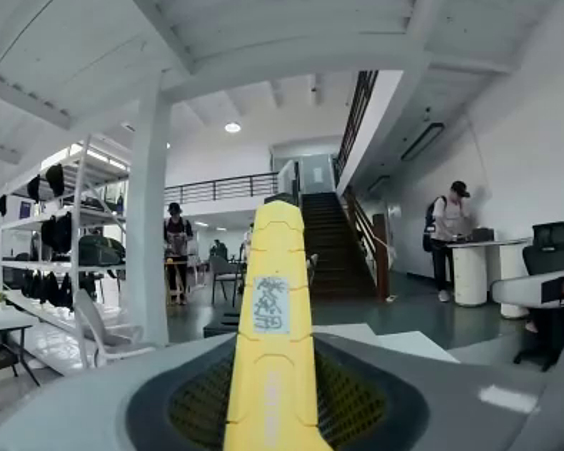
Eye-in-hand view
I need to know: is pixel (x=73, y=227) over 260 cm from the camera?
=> nope
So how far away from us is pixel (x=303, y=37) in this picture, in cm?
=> 148.0 cm
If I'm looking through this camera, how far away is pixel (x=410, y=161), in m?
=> 4.067 m
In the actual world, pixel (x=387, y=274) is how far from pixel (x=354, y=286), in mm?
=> 658 mm
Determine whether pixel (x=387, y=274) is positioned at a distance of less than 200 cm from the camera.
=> nope
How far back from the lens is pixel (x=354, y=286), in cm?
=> 346.6 cm
